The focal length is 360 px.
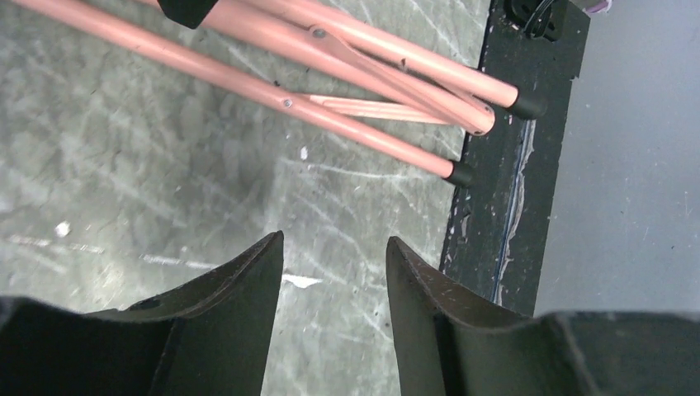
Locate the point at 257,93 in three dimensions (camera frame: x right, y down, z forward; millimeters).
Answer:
(-55, -64, 214)

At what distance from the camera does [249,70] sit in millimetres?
227

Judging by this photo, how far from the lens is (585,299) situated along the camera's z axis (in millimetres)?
375

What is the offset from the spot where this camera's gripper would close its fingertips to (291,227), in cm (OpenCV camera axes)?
(-3.3, 0.1, 9.3)

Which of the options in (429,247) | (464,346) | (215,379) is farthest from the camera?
(429,247)

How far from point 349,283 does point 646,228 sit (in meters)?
0.390

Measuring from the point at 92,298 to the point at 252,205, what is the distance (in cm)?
10.1

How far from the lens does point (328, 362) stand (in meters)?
0.256

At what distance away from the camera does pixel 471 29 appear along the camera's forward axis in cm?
30.3

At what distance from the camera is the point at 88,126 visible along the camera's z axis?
192 mm

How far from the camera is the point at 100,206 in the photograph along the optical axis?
0.642 feet

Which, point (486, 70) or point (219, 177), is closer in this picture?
point (219, 177)

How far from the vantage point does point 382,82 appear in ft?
0.730

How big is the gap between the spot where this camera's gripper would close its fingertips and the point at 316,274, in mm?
108

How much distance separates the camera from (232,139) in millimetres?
224

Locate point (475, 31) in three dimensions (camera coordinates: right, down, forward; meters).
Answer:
(0.108, -0.145, 0.305)

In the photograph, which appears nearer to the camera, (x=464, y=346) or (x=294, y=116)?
(x=464, y=346)

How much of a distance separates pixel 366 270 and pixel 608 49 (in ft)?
1.184

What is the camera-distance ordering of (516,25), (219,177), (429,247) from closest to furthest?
(219,177)
(429,247)
(516,25)

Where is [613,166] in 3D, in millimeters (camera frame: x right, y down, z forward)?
(293, -38, 390)

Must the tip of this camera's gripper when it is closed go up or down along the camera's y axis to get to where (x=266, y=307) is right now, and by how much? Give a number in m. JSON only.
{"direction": "down", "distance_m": 0.018}

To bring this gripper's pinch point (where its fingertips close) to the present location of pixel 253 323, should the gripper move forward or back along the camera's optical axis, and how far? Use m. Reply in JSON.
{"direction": "back", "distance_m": 0.047}

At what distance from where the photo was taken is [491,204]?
31.6 centimetres

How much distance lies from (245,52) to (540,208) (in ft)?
0.958

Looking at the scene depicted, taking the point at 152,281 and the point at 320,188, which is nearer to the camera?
the point at 152,281

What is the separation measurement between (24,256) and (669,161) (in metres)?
0.630

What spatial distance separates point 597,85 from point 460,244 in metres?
0.242
